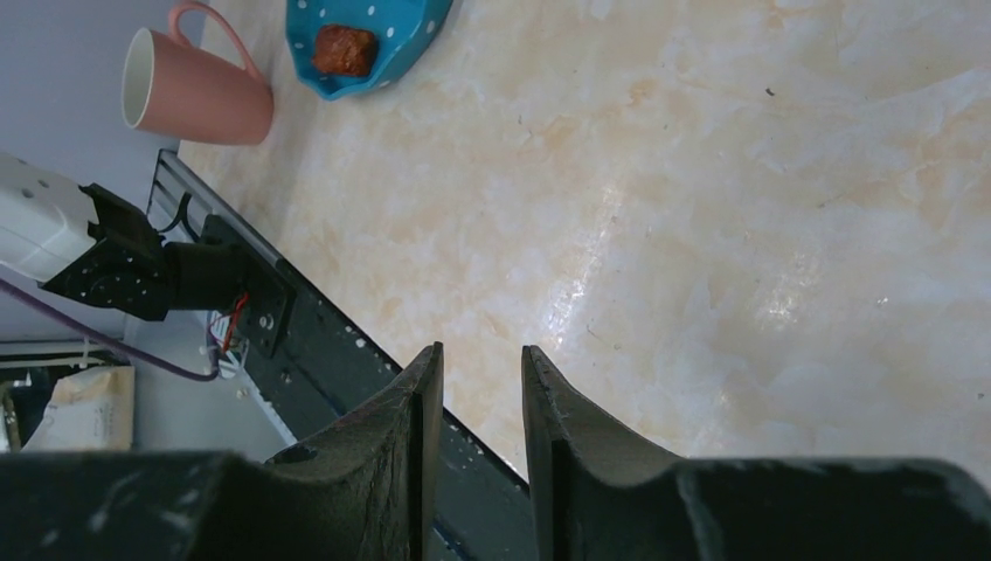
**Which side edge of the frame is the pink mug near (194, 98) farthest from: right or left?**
right

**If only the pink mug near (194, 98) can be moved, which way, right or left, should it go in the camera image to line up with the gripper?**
right

